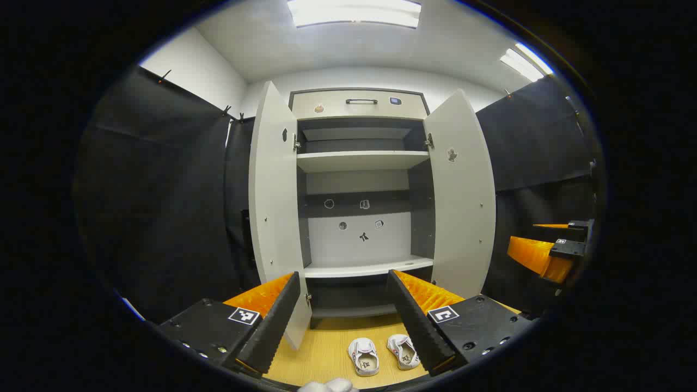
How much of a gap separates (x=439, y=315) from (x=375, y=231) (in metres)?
0.770

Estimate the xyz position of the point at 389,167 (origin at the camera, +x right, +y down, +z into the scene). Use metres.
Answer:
(0.195, -0.162, 0.776)

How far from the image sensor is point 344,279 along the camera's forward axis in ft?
2.495

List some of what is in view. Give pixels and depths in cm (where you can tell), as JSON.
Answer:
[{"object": "floor", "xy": [321, 353]}, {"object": "cabinet", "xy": [359, 163], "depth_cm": 67.0}]

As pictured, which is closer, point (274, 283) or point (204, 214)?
point (274, 283)

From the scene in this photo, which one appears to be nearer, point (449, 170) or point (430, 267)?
point (449, 170)

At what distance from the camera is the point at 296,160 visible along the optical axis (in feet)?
1.838

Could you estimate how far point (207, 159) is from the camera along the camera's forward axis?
73.2 cm

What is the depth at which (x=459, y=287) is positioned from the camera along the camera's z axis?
36.3cm

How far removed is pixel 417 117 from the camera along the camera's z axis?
0.568m

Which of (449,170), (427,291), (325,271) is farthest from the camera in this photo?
(325,271)

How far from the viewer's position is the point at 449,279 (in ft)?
1.417

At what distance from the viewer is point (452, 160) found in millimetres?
448

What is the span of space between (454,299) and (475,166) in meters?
0.402

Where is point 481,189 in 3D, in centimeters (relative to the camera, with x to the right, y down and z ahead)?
(32.4, -2.6, 32.8)

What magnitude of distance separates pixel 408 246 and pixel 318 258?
1.514 feet

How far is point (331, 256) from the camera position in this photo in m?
0.804

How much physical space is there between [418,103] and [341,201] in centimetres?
61.2
